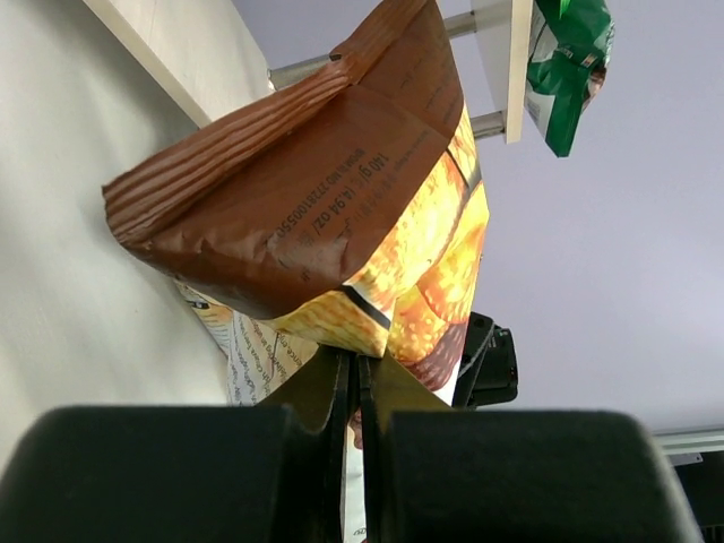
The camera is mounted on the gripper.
Operator: Which has more distance from the camera: point x=175, y=311 or point x=221, y=209?
Robot: point x=175, y=311
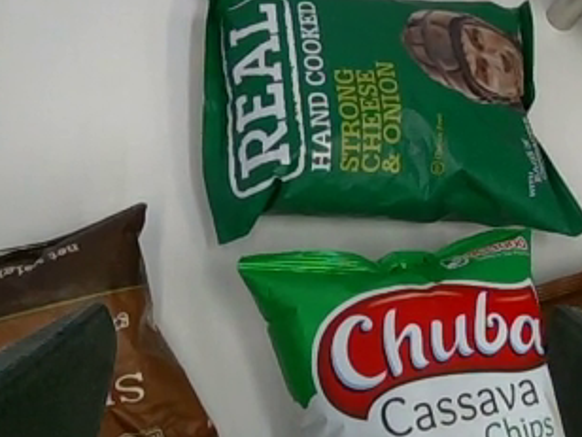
Operator: Which has more distance from the camera: point x=80, y=343 or point x=206, y=422?
Robot: point x=206, y=422
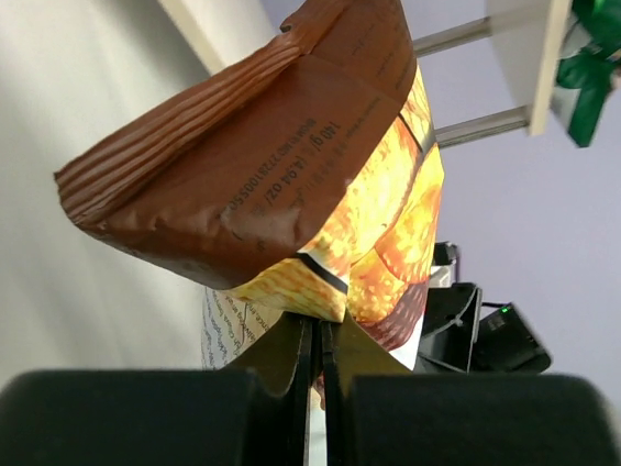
Operator: Which has more distance from the camera: point x=478, y=145 or point x=335, y=241?
Robot: point x=478, y=145
